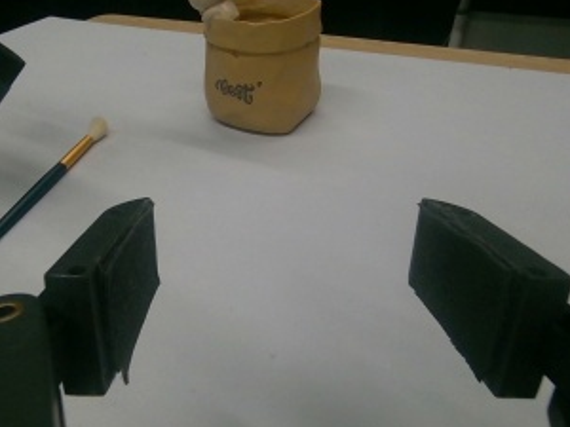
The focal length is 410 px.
> Please tell me the depth of the surface at (527, 129) as seen from the camera. (Unit: cm) Answer in JSON.
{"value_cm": 28.5}
> In this picture, how far from the camera is the surface at (78, 386) (cm)? Answer in JSON.
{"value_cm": 7.0}
> The surface at (538, 109) to the surface at (118, 44), how far (cm)? Answer in JSON.
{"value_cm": 42.3}
> From this vantage point, how far off is the surface at (181, 319) (cm)? Answer in JSON.
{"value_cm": 17.6}
> Say which is nearer to the lens: the surface at (436, 114) or the surface at (356, 270). Answer in JSON.
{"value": "surface at (356, 270)"}
> depth of the surface at (538, 109)
(Unit: cm) Answer in JSON.
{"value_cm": 30.6}
> Report the depth value at the surface at (118, 44). (Unit: cm) Answer in JSON.
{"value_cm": 46.5}
